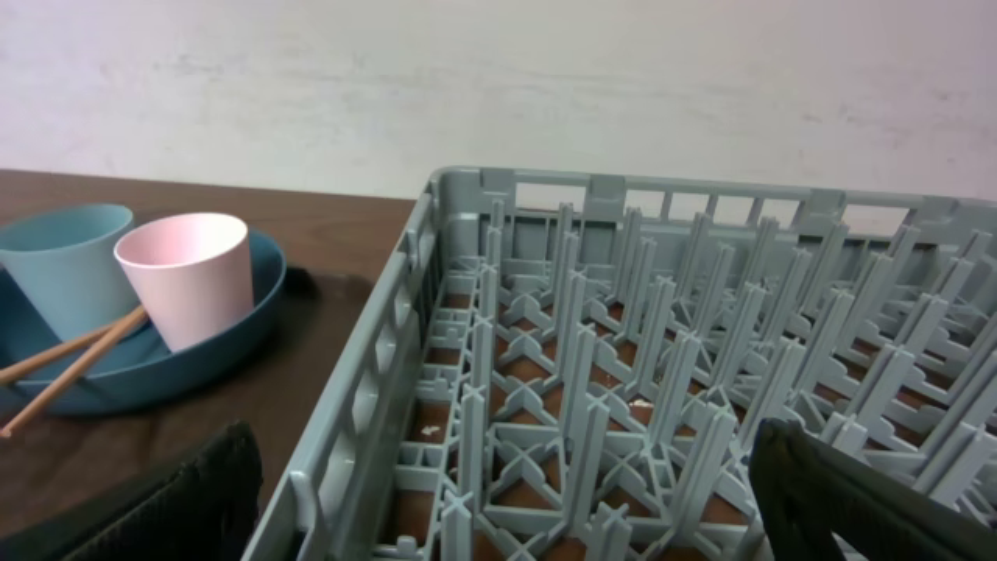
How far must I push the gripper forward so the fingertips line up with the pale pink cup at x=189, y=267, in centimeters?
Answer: 20.3 cm
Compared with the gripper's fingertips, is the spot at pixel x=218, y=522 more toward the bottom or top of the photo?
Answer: bottom
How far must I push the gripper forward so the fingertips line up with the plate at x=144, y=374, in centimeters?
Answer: 16.2 cm
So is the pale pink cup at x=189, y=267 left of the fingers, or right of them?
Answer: left
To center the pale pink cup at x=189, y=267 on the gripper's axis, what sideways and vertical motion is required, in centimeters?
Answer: left by 18.4 cm, down by 4.8 cm
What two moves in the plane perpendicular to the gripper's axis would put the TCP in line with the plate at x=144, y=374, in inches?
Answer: left by 7.8 in, down by 3.8 in
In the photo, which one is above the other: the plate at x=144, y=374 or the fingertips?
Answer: the plate at x=144, y=374
